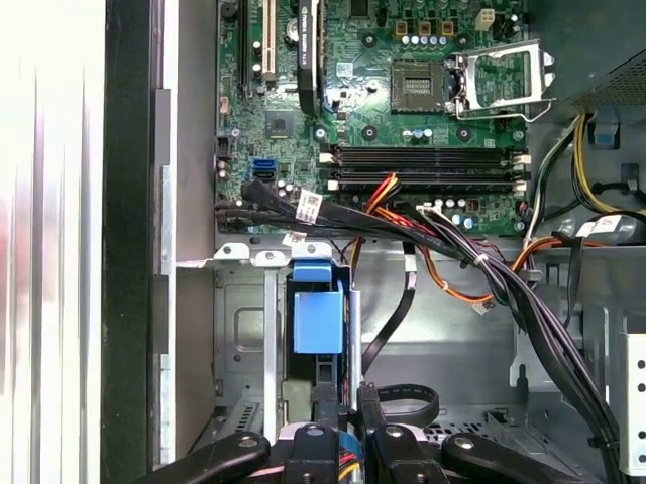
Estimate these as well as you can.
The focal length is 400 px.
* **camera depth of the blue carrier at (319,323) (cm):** 17
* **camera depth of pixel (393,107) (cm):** 31
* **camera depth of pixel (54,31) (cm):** 33
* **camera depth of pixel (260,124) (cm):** 31
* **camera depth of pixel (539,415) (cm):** 30
